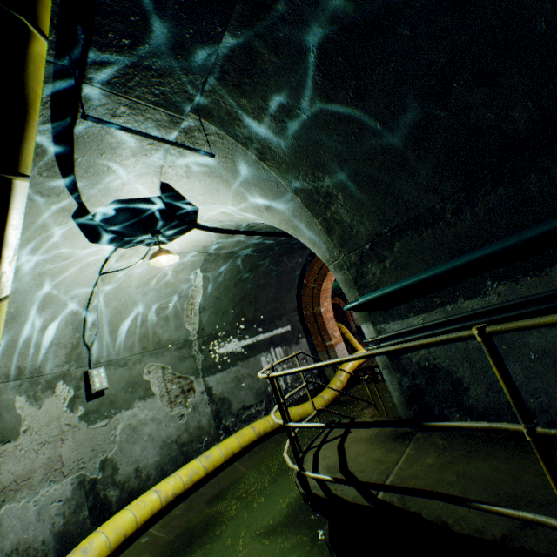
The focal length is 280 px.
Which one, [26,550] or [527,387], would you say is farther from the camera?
[26,550]

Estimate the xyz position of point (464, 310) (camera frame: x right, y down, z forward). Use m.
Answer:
(1.86, 0.32, 2.79)

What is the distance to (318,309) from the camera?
9891mm

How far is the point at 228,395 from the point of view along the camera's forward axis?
7039 mm

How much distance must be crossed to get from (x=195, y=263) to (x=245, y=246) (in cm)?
118

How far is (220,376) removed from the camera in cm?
708

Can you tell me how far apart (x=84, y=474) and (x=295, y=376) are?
18.8ft

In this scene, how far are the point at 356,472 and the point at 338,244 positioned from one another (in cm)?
254

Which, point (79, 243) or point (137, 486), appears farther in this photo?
point (137, 486)

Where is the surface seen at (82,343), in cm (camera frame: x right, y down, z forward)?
(-340, 112, 482)

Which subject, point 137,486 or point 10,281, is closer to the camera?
point 10,281

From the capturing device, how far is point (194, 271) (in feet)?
20.9

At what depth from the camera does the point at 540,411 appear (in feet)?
8.07

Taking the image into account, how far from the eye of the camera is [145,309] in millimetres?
5844

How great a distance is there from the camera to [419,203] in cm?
284

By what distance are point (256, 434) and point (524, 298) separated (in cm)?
610

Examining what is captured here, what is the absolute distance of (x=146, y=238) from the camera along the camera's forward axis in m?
4.46

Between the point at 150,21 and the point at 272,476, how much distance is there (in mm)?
6660

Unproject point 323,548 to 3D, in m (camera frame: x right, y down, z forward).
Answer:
(0.52, 3.13, 3.23)

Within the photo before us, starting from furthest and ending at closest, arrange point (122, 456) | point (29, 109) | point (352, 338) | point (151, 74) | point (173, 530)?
point (352, 338) > point (122, 456) > point (173, 530) > point (151, 74) > point (29, 109)

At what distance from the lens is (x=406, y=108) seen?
2.45 meters

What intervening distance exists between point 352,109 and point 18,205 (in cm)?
263

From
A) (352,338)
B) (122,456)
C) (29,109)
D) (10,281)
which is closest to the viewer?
(29,109)
